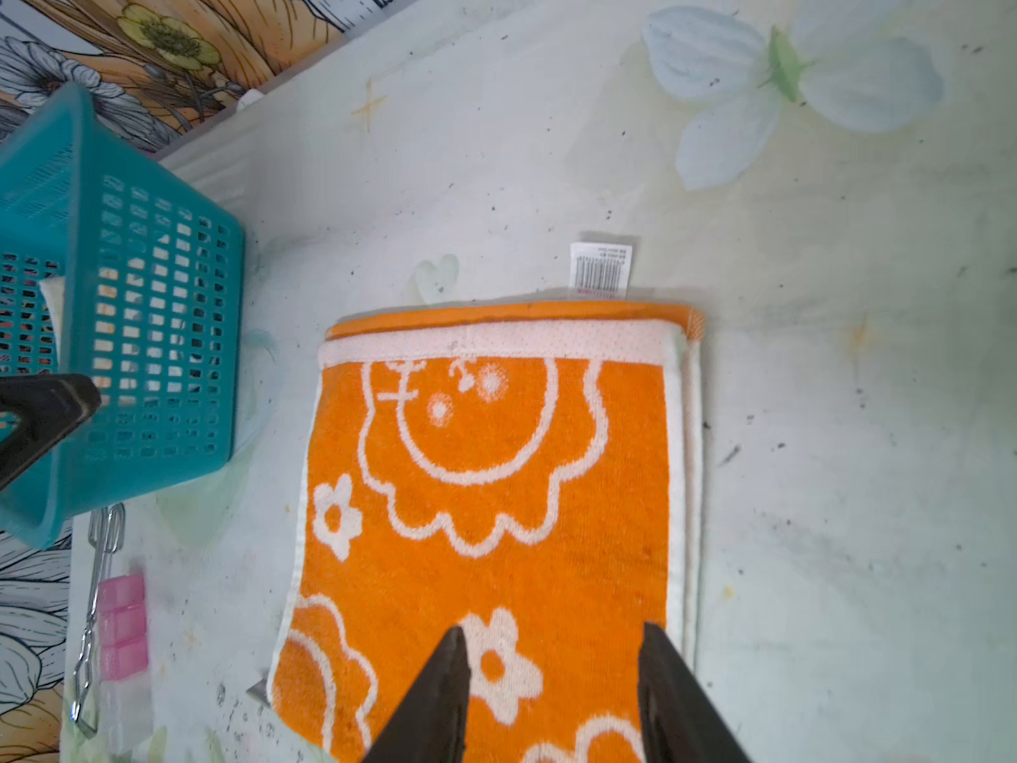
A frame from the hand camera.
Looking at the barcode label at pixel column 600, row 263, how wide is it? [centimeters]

About 2.9 centimeters across.

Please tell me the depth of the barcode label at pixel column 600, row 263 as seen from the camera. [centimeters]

About 19.9 centimeters.

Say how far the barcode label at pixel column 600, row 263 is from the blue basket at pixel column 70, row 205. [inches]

Roughly 12.0 inches.

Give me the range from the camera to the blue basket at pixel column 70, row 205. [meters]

It's about 0.245 meters away.

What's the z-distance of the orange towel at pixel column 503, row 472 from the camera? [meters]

The depth is 0.216 meters.

